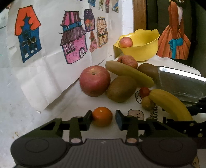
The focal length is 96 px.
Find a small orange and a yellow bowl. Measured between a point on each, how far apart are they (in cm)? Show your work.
Small orange: pixel (102, 116), depth ≈ 13.2 cm
Yellow bowl: pixel (141, 51), depth ≈ 32.4 cm
Difference in the image plane ≈ 23.5 cm
Depth difference = 32.4 − 13.2 = 19.2 cm
Straight-line distance = √(difference in the image plane² + depth difference²) = √(23.5² + 19.2²) = 30.3 cm
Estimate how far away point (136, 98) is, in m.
0.205
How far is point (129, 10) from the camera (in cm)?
40.8
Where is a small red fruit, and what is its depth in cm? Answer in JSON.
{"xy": [144, 91], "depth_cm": 19.5}
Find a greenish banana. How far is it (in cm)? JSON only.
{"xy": [129, 75], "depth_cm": 21.3}
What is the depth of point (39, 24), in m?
0.089
